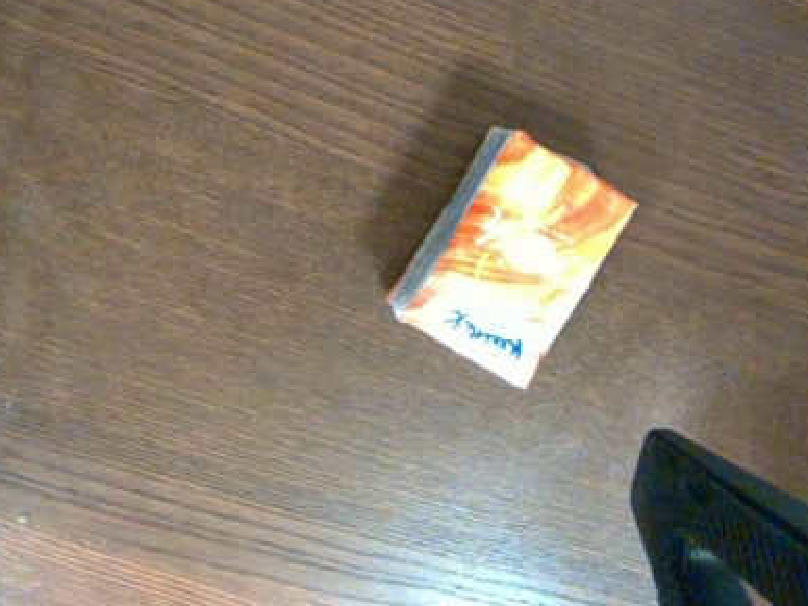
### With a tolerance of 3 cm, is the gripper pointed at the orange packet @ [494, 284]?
No.

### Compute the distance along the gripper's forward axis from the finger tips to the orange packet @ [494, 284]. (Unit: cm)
12.2 cm.

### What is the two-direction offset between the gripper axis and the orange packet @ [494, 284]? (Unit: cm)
6.2 cm right / 4.1 cm down.

